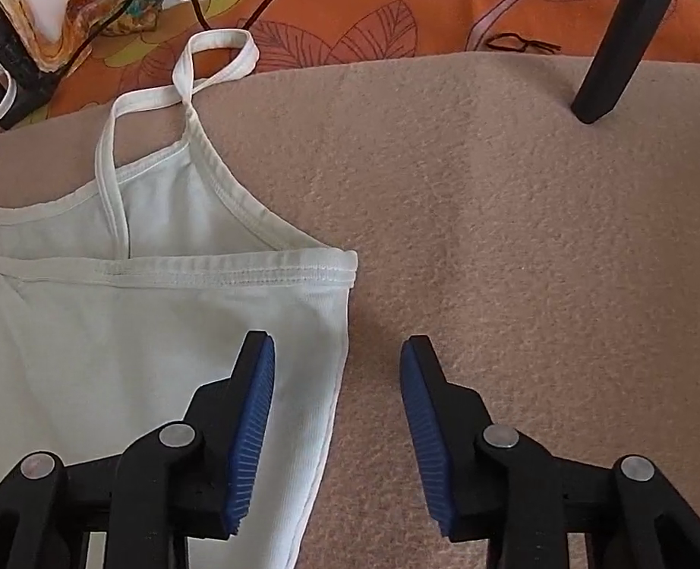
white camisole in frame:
true
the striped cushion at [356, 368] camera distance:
no striped cushion in this image
